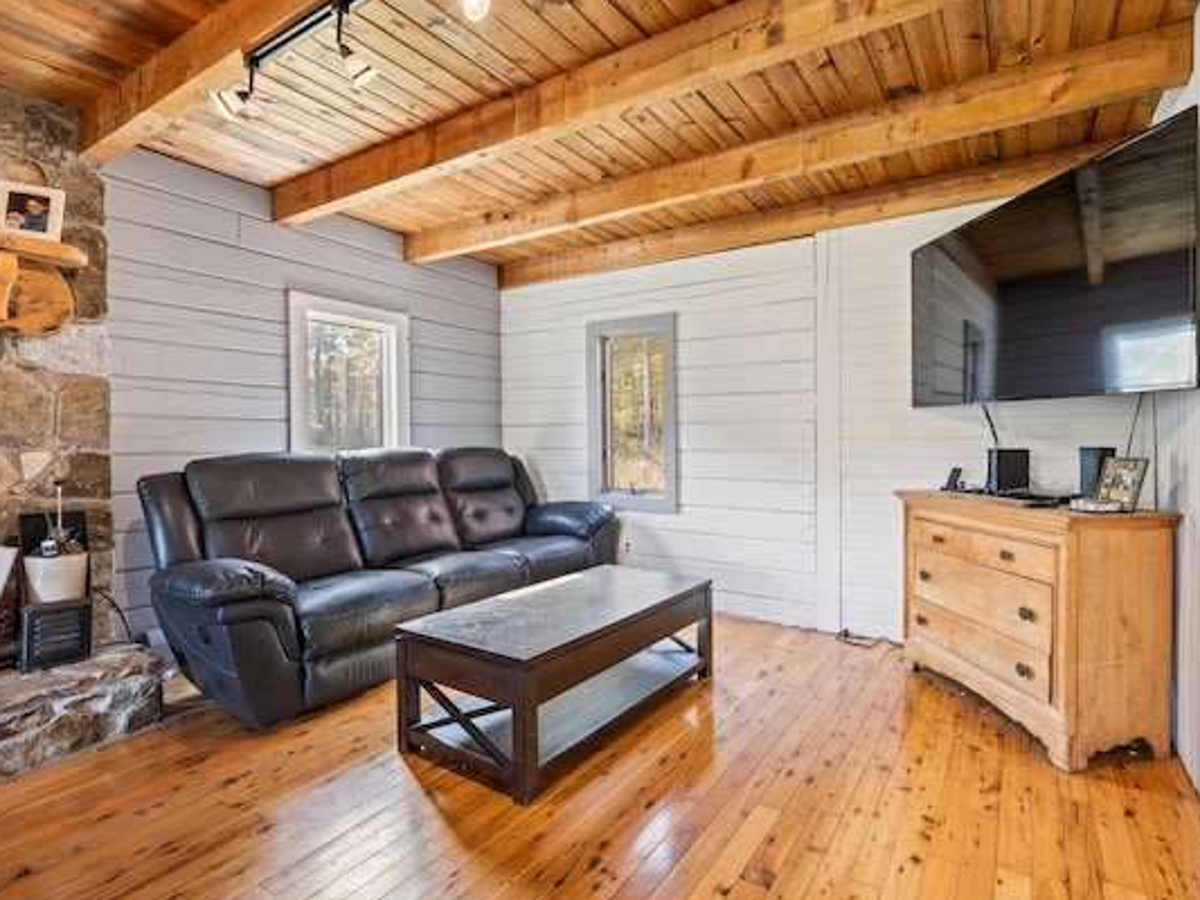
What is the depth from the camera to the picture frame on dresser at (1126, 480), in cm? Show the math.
Edge pixels: (1139, 457), (1123, 511)
Actual size across the view ≈ 20.7 cm
Size in the image = √((1139 - 1123)² + (511 - 457)²) = 56 px
Focal length ≈ 620 px
Distance = focal length · actual size / size in the image = 620 · 20.7 / 56 = 229.2 cm
